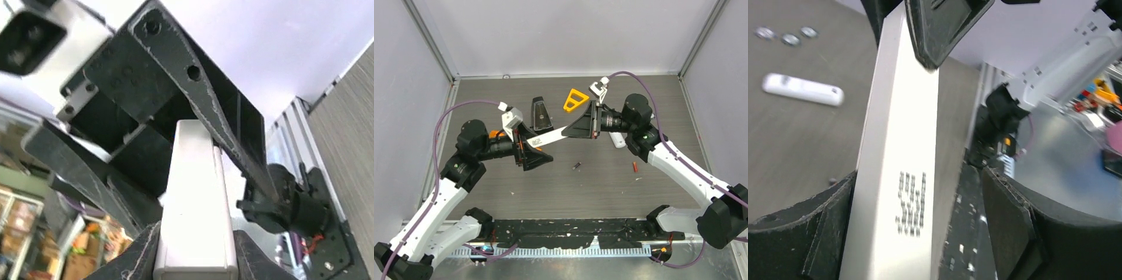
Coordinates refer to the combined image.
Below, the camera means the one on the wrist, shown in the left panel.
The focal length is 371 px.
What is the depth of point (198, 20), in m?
0.668
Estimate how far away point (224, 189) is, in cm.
15.0
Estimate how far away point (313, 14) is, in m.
0.664
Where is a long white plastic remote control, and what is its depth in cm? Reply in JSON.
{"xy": [195, 189], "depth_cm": 14.9}
